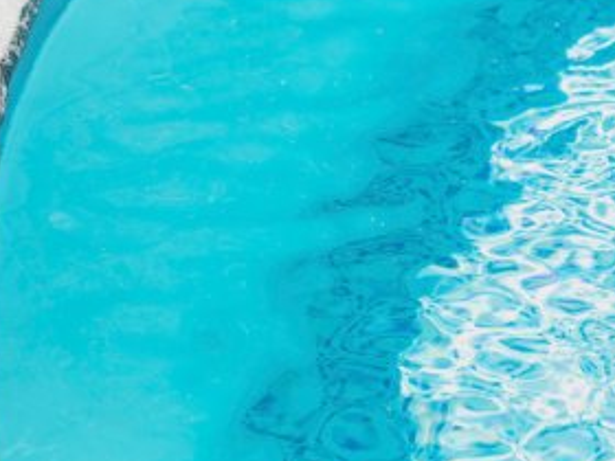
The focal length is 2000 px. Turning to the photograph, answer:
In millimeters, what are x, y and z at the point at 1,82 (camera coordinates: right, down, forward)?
(-914, -442, 5926)

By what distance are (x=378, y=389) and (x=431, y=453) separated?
0.33 m

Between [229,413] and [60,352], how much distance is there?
0.55 meters

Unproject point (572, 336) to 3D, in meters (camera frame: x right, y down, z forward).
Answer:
(0.74, 0.30, 5.67)

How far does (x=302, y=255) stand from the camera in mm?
6122

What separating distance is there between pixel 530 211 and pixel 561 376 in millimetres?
965

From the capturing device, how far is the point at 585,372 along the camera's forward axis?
5.52m

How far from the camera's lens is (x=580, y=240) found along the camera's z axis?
243 inches

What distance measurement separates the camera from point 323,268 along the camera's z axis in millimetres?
6044

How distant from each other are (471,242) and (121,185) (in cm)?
116

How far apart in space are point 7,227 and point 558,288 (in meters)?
1.68

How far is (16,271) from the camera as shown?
5.89 m

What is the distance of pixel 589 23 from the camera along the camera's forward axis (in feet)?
25.6

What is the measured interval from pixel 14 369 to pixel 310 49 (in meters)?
2.45

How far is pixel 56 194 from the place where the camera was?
20.9ft

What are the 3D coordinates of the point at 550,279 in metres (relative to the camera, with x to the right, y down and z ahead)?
(0.71, 0.15, 5.96)

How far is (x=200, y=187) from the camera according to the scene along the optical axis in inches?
255

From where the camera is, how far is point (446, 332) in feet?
18.7
